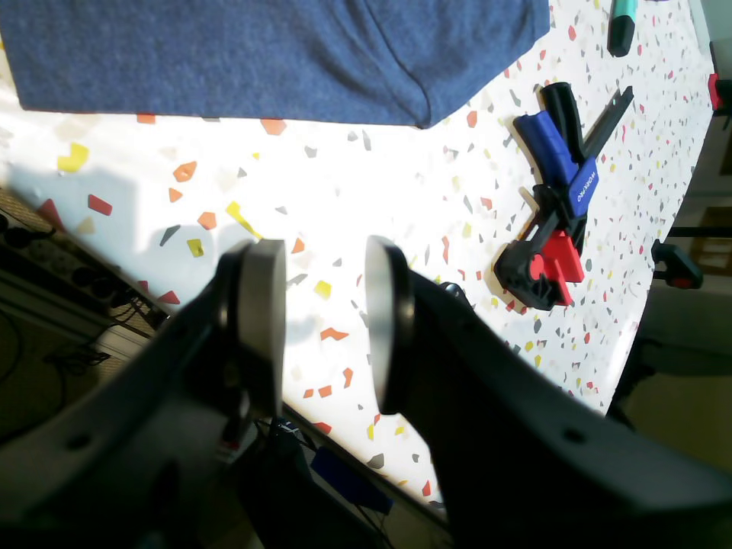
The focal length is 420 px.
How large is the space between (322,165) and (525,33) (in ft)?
0.762

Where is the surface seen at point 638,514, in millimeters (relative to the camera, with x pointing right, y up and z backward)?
(28, -25, -47)

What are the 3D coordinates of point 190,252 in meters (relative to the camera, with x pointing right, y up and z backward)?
(-0.084, 0.010, -0.192)

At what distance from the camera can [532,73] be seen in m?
0.373

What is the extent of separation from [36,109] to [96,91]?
2.3 cm

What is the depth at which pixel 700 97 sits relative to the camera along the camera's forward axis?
66.3 centimetres

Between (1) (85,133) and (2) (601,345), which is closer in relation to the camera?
(1) (85,133)

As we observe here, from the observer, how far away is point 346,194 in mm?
253

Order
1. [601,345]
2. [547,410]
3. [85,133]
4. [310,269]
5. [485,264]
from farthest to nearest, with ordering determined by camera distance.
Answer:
[601,345] > [485,264] > [310,269] > [85,133] > [547,410]

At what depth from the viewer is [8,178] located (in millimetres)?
143

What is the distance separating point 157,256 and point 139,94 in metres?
0.070

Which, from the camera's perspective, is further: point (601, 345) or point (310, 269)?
point (601, 345)

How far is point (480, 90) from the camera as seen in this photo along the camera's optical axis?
325 millimetres

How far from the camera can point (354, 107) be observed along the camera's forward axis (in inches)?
9.70

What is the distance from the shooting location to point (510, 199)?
0.374 metres

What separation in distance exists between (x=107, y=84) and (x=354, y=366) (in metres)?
0.203

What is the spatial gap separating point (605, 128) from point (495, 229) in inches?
7.62

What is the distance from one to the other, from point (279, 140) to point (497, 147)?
205 mm

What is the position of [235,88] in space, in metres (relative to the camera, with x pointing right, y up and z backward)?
(-0.064, 0.090, -0.198)

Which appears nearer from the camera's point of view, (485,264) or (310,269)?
(310,269)

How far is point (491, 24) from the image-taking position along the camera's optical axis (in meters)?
0.321

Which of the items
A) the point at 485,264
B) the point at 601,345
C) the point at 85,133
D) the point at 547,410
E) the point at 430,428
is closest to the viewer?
the point at 547,410

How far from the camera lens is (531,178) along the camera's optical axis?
1.289 ft
